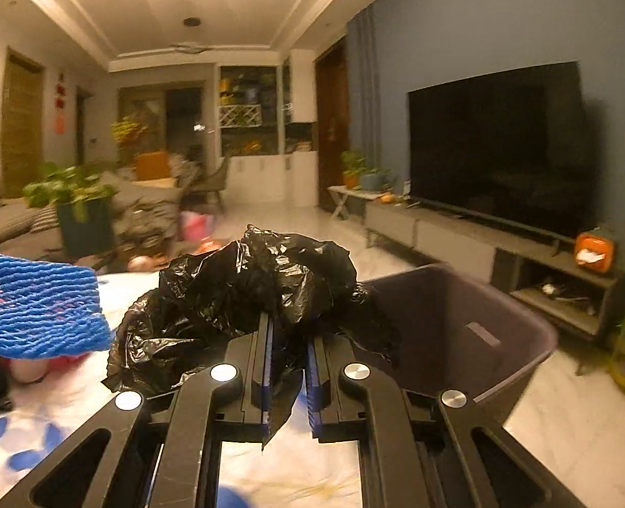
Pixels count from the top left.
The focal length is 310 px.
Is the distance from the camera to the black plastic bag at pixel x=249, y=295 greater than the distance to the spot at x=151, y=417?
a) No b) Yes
b
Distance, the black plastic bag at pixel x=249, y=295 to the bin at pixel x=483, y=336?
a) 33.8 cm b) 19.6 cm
a
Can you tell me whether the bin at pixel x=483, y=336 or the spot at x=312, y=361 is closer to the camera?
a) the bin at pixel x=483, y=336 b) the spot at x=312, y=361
b
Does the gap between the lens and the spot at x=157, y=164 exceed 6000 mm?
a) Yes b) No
b
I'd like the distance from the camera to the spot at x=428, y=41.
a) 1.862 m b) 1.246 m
a
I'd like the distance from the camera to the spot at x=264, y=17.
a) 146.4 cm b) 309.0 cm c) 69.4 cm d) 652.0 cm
b
